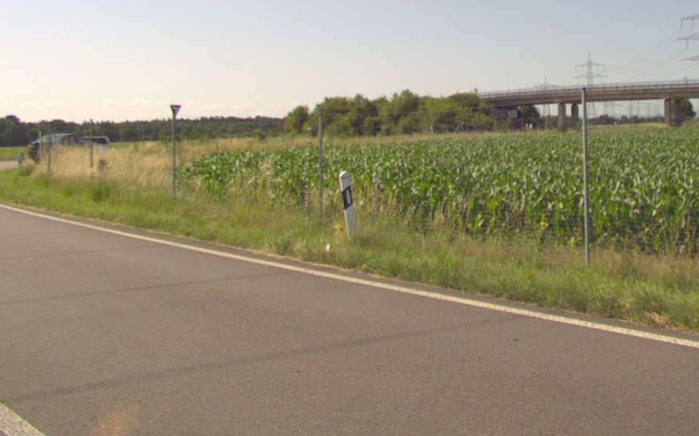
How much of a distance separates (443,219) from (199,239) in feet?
14.8

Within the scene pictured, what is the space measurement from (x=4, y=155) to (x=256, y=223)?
39560 mm

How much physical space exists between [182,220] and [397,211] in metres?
3.94

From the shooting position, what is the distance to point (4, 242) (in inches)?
502

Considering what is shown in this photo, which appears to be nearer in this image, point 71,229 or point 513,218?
point 513,218

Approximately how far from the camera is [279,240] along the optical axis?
11.3 meters

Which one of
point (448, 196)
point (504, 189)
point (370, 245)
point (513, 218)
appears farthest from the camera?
point (448, 196)

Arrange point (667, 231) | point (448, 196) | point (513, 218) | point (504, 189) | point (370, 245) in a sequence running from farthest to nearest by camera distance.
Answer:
point (448, 196), point (504, 189), point (513, 218), point (667, 231), point (370, 245)

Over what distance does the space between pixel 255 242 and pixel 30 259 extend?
2814 mm

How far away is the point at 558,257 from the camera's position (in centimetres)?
1043

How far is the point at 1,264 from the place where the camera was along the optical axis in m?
10.4

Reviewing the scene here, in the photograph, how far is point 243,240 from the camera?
36.7 ft

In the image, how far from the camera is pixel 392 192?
15038 millimetres

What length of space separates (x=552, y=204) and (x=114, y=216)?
8.01 m

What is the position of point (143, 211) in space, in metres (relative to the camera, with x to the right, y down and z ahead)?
(-4.01, -0.16, 15.99)

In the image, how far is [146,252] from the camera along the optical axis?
36.2ft

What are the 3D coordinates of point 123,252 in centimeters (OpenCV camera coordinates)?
(-301, 42, 1108)

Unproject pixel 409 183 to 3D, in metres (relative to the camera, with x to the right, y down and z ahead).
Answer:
(1.39, -0.75, 16.99)

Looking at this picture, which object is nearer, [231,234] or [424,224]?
[231,234]

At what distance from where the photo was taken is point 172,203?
15801mm

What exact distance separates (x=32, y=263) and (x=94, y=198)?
829 centimetres

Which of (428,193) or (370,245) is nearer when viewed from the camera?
(370,245)

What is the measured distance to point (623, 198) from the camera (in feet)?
38.0
